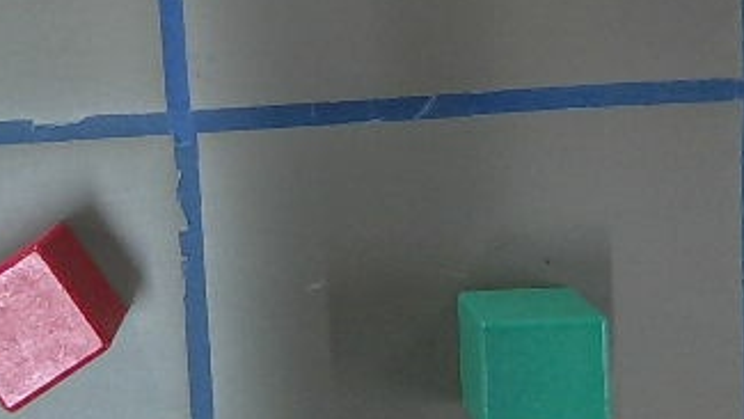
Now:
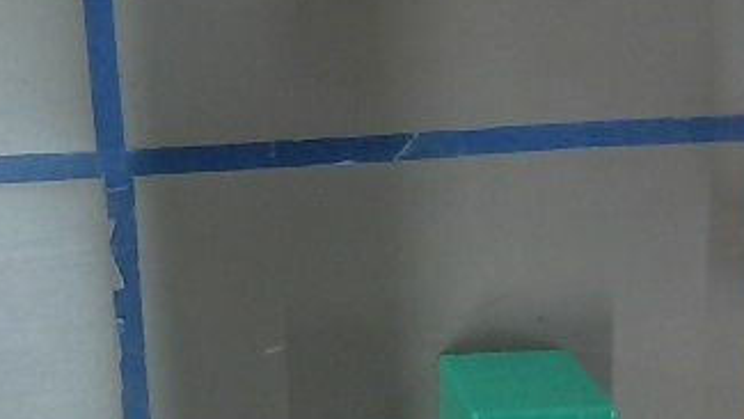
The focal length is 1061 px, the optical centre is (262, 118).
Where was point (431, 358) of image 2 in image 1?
[452, 293]
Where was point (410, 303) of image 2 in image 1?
[433, 244]
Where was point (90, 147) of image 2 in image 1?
[162, 108]
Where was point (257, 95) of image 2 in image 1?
[299, 63]
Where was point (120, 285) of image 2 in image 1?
[185, 226]
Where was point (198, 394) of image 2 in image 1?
[251, 324]
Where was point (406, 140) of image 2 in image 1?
[425, 102]
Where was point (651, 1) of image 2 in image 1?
out of view
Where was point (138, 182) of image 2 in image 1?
[201, 137]
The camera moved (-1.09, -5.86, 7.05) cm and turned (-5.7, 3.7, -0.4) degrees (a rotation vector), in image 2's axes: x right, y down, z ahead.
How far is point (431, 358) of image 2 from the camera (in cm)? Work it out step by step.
In image 1: (452, 293)
Lens distortion: small
Corrected for the turn = (452, 293) rotated by (5.7, -3.7, 0.4) degrees = (379, 186)
Parallax in y = 186 - 358 = -172 px
Pixels from centre = 186 - 118 = 68 px
Depth = (focal length * move down - pixels from centre * move ahead) / parallax = (1061 * (-5.86) - 68 * 7.05) / (-172) = (-6217.46 - 479.4) / (-172) = -6696.86 / (-172) = 38.9 cm
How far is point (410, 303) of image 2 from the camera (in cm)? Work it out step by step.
In image 1: (433, 244)
Lens distortion: small
Corrected for the turn = (433, 244) rotated by (5.7, -3.7, 0.4) degrees = (362, 138)
Parallax in y = 138 - 303 = -165 px
Pixels from centre = 138 - 118 = 20 px
Depth = (focal length * move down - pixels from centre * move ahead) / parallax = (1061 * (-5.86) - 20 * 7.05) / (-165) = (-6217.46 - 141) / (-165) = -6358.46 / (-165) = 38.5 cm
